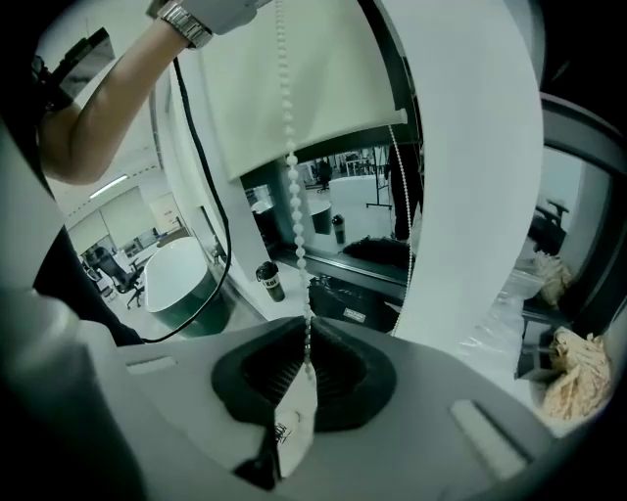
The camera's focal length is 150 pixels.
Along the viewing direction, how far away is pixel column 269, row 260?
84.2 cm
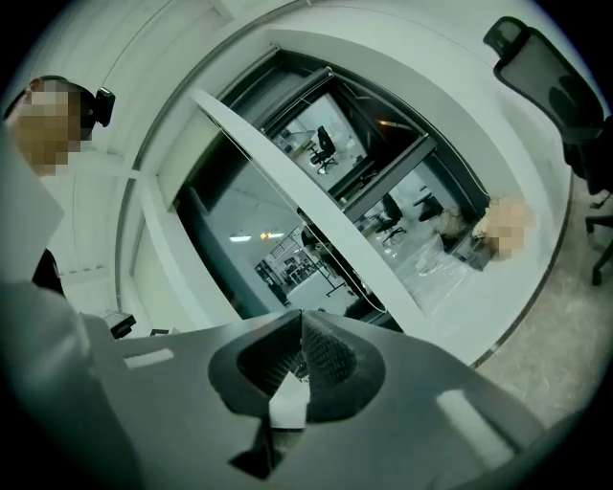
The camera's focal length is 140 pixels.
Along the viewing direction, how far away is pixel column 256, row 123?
69.1 cm
